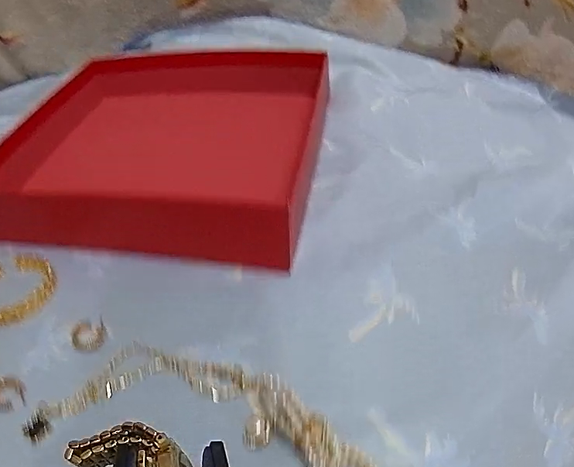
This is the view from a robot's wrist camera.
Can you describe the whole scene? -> An open, empty red box sits on a shiny pale cloth with a faint pattern. Several pieces of gold-coloured jewellery lie in front of it, including a long chain-like piece, and some are blurry or cut off by the edge of the photo. A flowery fabric can be seen along the top, and the dark tips of the gripper show at the bottom.
Depth of the point at [348, 116] from the viewer? Round it. -> 43 centimeters
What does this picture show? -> It shows gold-coloured jewellery and an open red box laid out on a pale, shiny cloth.
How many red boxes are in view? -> There is one red box.
Depth to the empty red tray at [122, 228], please. Round it. -> 28 centimeters
